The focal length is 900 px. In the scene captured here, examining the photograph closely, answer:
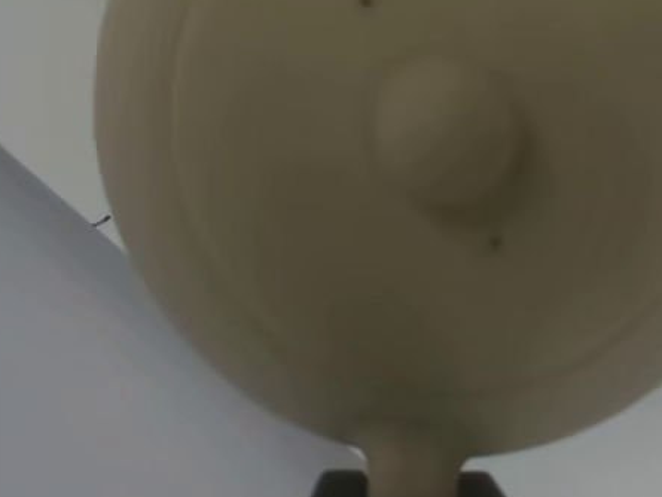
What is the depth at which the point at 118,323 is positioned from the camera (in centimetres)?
26.8

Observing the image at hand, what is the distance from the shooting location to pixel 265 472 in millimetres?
289

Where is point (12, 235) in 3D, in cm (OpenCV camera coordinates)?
(-8.7, -0.3, 25.5)

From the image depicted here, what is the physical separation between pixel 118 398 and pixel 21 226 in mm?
57

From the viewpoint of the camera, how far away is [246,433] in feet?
0.934

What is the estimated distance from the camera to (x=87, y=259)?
26.2cm

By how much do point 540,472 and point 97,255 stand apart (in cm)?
13.9

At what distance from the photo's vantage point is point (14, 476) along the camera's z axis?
267mm

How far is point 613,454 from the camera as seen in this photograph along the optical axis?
244mm

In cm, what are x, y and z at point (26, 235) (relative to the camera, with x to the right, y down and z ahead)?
(-8.4, -0.3, 25.6)

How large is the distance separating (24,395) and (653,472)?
177 mm

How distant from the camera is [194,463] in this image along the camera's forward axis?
281 mm

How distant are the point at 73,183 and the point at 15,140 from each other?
18mm

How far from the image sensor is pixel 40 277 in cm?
25.9

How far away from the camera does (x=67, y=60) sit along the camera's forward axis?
0.249 metres

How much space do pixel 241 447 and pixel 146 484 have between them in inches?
1.19

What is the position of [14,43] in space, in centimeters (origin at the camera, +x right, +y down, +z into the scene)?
(-8.4, -5.4, 24.9)

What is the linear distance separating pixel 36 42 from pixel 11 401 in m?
0.100
